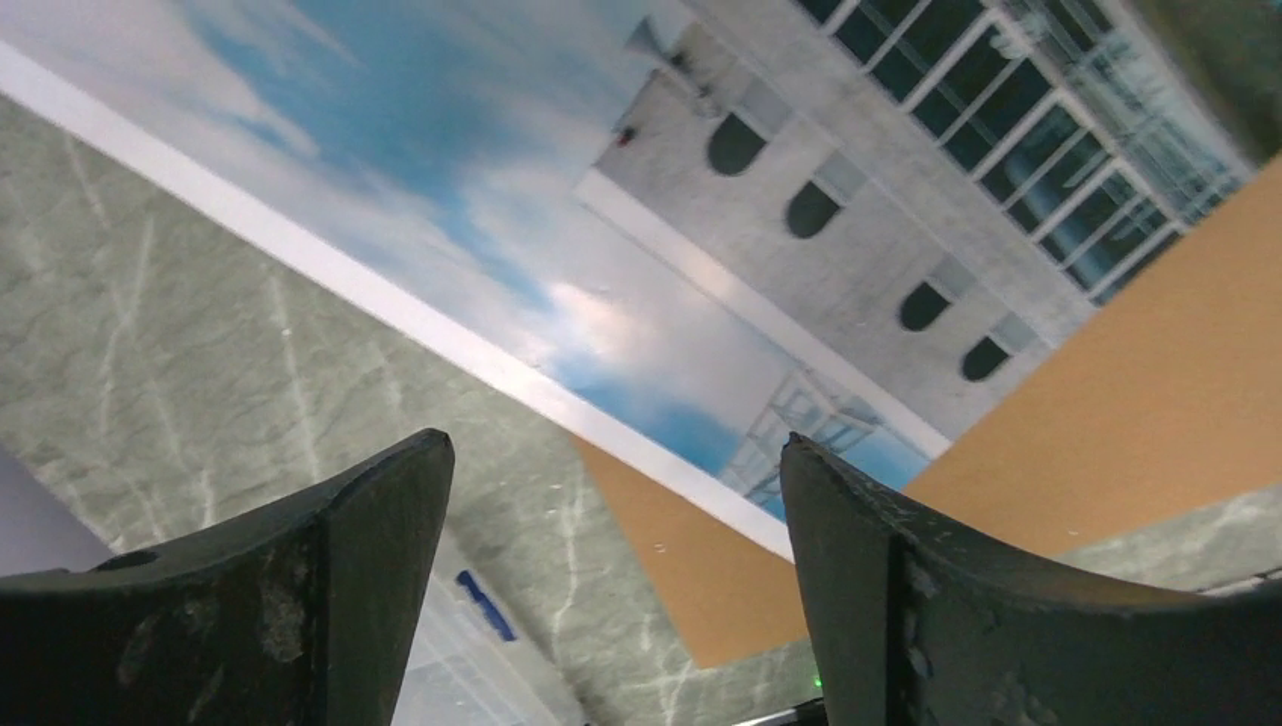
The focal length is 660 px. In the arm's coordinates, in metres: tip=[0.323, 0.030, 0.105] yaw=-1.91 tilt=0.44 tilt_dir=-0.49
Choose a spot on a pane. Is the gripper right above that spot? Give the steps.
Pane: pixel (1105, 200)
Spot straight below the gripper: (605, 302)
Gap right in the image ≈ 0.176 m
Gap up in the image ≈ 0.037 m
Image right, in the arm's axes = (cos(yaw), sin(yaw)) = (cos(-1.91), sin(-1.91)) = (-0.333, -0.943)
Image up, in the arm's axes = (-sin(yaw), cos(yaw)) = (0.943, -0.333)
Move = gap right × image right + gap up × image up = 0.176 × (-0.333, -0.943) + 0.037 × (0.943, -0.333) = (-0.024, -0.178) m
New position = tip + move = (0.323, 0.030) + (-0.024, -0.178) = (0.299, -0.148) m
Length of the move = √((-0.024)² + (-0.178)²) = 0.180 m
Lined up (within 0.02 m)? 0.180 ≥ 0.02, so no
